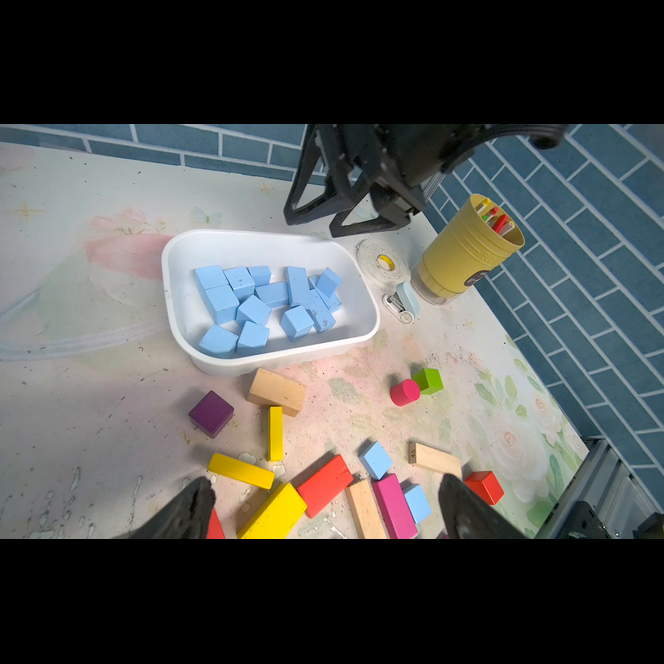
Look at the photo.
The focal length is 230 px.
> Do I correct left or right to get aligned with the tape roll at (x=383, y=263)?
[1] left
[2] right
2
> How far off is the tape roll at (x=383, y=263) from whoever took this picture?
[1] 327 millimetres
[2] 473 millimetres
2
